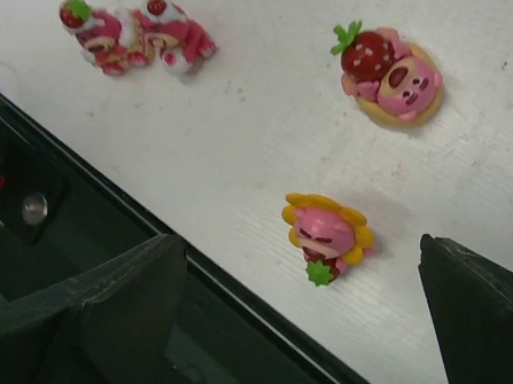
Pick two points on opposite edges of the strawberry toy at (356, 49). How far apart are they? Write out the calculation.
Real size ~ 3.9 cm
Opposite edges: (334, 32), (387, 72)
Apparent size = sqrt((387 - 334)**2 + (72 - 32)**2) = 66 px
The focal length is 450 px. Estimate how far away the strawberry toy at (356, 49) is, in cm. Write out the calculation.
Depth = focal length * real size / apparent size = 450 * 3.9 / 66 = 26.6 cm
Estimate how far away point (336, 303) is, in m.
0.297
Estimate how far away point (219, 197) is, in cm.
33.9
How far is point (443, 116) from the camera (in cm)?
28.7
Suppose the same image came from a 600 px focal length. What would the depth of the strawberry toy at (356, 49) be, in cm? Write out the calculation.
Depth = focal length * real size / apparent size = 600 * 3.9 / 66 = 35.5 cm
